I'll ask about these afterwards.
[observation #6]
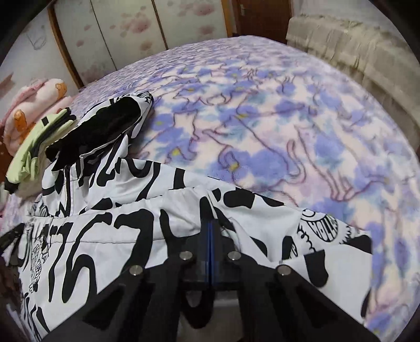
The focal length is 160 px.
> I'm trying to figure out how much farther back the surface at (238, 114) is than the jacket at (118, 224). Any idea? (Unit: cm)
6.8 centimetres
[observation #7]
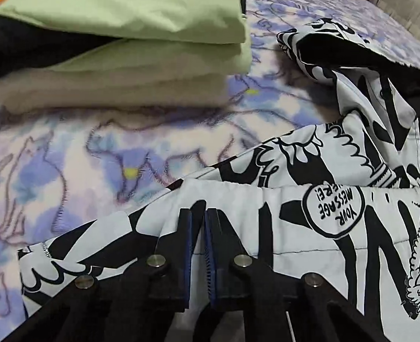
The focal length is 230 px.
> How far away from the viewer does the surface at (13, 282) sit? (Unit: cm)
10.2 centimetres
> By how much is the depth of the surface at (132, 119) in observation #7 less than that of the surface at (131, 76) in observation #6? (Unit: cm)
39.1 centimetres
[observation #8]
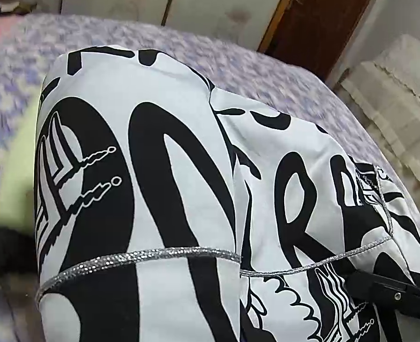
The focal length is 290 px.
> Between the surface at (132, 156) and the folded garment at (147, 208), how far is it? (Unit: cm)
2.0 centimetres
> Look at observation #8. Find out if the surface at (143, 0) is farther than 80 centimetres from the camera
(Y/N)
Y
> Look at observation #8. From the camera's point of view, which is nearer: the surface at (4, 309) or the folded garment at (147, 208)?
The folded garment at (147, 208)
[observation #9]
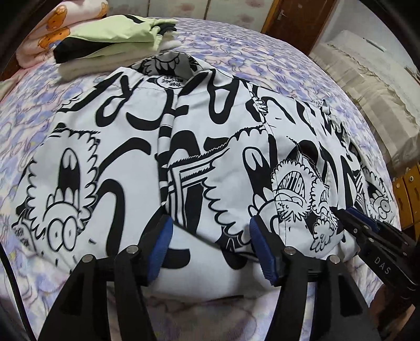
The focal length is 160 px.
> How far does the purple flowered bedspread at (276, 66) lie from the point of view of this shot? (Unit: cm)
40.7 centimetres
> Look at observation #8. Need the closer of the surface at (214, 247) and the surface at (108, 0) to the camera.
The surface at (214, 247)
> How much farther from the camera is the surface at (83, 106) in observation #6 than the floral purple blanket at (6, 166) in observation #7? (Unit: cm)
40.8 centimetres
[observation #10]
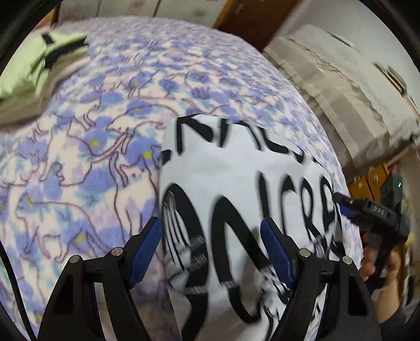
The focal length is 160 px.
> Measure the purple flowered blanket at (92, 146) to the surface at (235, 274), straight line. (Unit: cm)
22.2 centimetres
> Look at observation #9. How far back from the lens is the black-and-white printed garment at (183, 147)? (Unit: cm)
15.1 centimetres
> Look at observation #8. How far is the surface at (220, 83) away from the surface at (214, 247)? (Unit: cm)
84.7 centimetres
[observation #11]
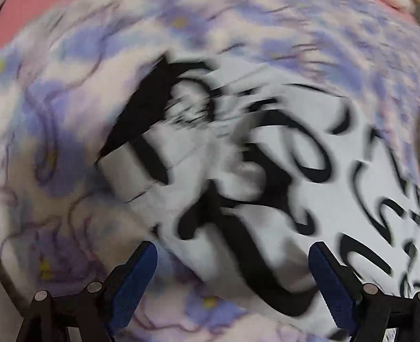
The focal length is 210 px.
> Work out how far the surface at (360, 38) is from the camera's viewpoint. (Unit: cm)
17.2 centimetres
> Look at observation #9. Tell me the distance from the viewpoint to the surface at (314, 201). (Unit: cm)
12.8 centimetres
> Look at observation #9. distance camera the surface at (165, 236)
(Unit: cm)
9.7 centimetres
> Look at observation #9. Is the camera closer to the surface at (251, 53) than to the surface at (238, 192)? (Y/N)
N
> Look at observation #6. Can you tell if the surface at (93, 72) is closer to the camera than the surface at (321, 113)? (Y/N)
N
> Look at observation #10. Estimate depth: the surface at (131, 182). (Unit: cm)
18.1 centimetres
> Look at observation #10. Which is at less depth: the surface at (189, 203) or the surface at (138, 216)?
The surface at (189, 203)
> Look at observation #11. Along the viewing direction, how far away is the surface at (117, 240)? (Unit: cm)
9.8 centimetres
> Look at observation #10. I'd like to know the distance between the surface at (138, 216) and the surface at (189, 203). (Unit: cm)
7.3 centimetres
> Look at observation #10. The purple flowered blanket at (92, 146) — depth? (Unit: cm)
17.0 centimetres
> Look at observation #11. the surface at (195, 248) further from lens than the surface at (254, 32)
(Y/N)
N
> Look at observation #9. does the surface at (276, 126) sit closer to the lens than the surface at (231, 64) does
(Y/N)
Y
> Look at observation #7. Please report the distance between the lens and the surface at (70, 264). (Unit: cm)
10.1 centimetres
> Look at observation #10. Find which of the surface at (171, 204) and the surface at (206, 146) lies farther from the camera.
The surface at (206, 146)
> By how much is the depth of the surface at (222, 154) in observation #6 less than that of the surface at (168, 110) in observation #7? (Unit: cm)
3.4 centimetres
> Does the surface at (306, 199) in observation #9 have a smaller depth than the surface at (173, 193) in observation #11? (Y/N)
N
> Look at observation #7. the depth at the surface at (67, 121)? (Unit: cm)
17.4 centimetres
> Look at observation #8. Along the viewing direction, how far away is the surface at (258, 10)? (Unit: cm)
164.6 centimetres
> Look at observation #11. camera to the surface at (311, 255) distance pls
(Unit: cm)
9.4 centimetres
